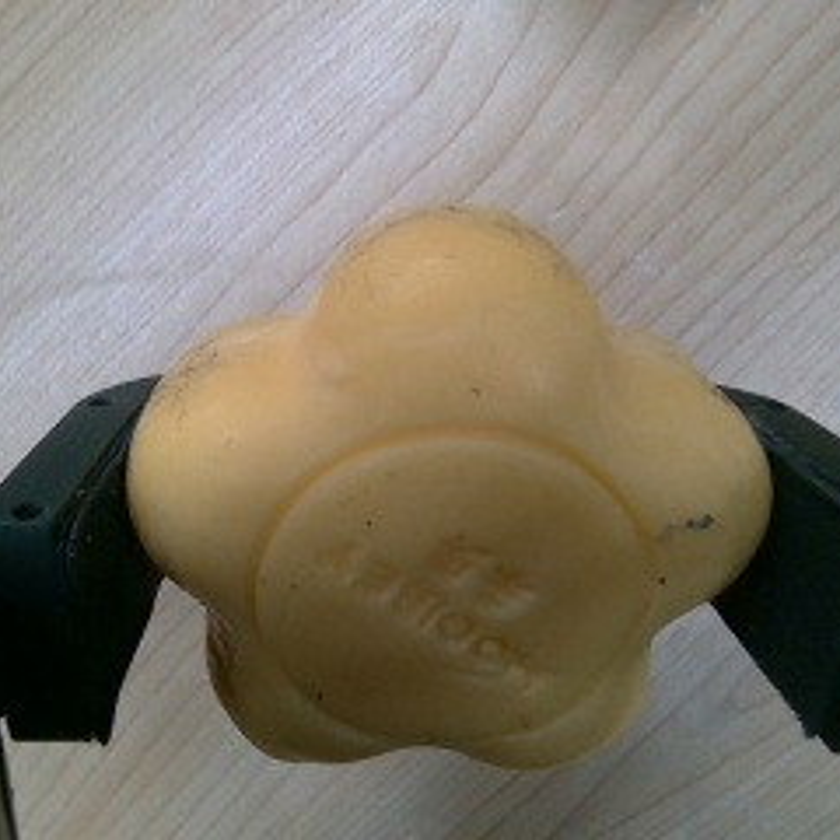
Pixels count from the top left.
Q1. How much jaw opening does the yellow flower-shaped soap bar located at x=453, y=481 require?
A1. About 5.3 centimetres.

